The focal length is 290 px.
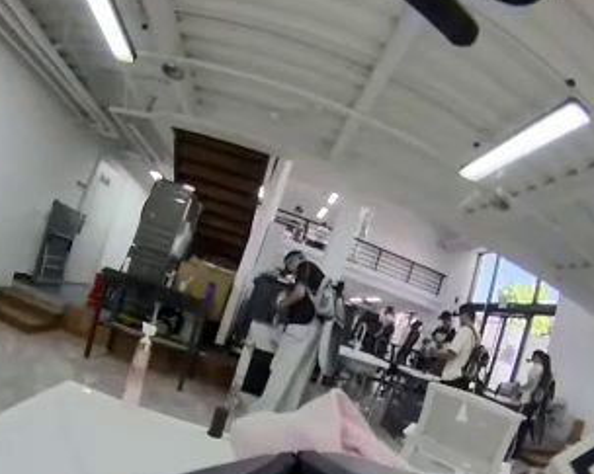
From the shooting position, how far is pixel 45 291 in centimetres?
294.0

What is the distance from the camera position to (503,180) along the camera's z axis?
2.68m

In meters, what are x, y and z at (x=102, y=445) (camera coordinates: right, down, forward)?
(-0.464, 0.462, 0.489)

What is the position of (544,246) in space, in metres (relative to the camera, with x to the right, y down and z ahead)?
(3.340, -0.042, 3.362)

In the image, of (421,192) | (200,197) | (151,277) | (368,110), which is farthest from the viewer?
(200,197)

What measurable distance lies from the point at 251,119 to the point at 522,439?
5120mm

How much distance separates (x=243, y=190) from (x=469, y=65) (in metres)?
3.08

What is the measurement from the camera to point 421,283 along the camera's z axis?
15.477 feet

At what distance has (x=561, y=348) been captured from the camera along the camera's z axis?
410.9 cm

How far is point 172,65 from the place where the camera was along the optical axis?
2363 millimetres

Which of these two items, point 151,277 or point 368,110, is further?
point 151,277

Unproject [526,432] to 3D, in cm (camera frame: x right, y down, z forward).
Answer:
(303.2, 232.1, 264.0)

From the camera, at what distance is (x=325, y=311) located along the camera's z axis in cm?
211.5

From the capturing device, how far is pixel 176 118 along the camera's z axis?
3.18m

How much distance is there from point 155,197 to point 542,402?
5.45m

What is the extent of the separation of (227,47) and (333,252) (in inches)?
86.50

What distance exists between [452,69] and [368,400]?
343.1 cm

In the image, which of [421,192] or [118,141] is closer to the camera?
[421,192]

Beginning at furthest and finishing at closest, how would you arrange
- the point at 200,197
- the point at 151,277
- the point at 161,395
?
1. the point at 200,197
2. the point at 151,277
3. the point at 161,395

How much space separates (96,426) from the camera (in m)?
0.55

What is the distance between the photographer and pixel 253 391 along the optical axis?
7.647 ft

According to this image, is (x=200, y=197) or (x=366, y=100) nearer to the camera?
(x=366, y=100)

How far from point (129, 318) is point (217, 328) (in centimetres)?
97.3
